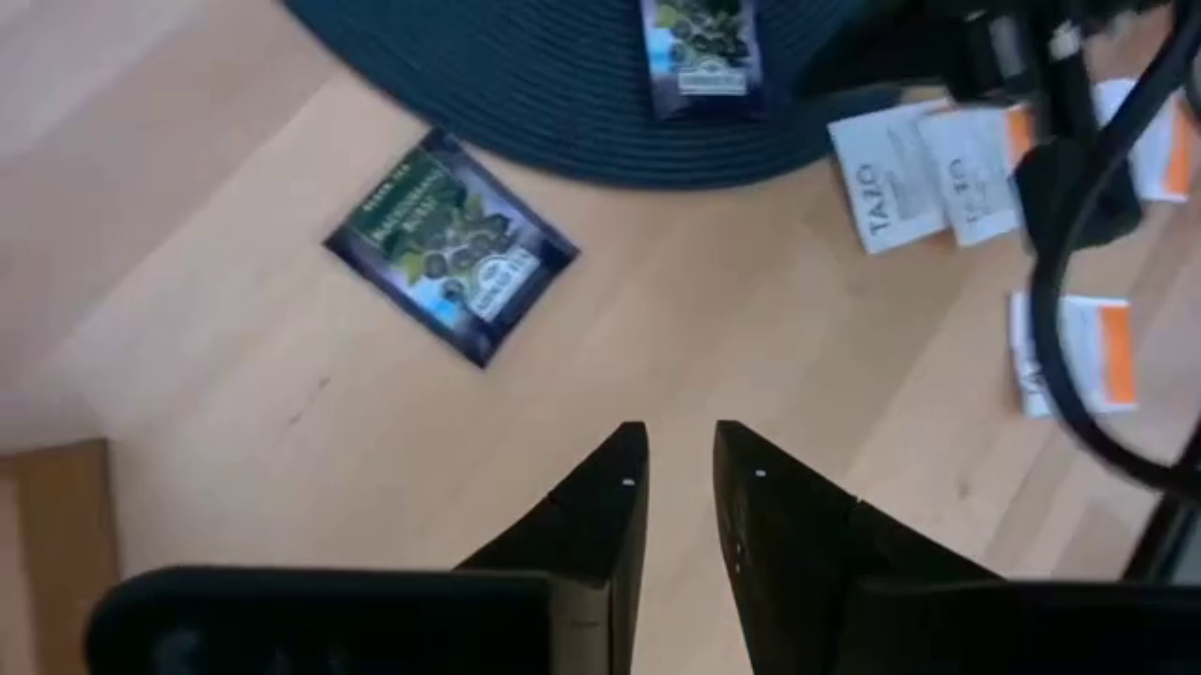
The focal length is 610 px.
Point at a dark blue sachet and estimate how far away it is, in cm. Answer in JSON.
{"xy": [455, 244], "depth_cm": 23.9}
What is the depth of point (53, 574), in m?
0.169
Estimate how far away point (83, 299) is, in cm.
20.5
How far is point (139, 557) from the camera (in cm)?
20.6
